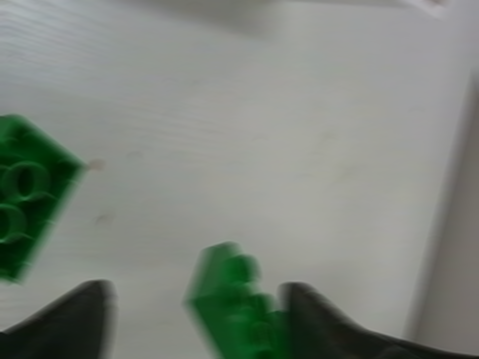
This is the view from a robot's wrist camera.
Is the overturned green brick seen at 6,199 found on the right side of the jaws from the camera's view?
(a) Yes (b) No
b
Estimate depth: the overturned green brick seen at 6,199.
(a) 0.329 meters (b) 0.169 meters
b
